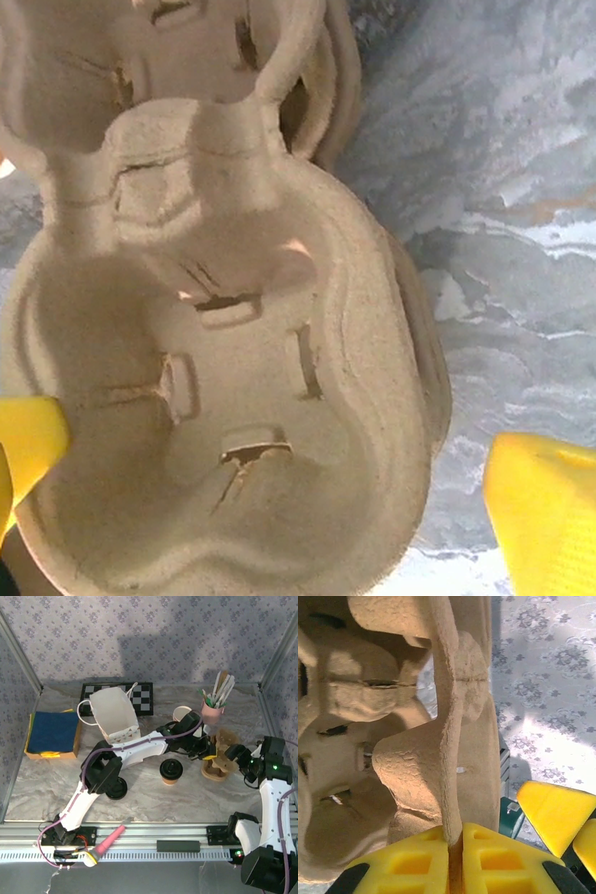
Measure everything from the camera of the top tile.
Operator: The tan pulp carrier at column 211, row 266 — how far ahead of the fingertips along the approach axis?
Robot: About 71 mm.
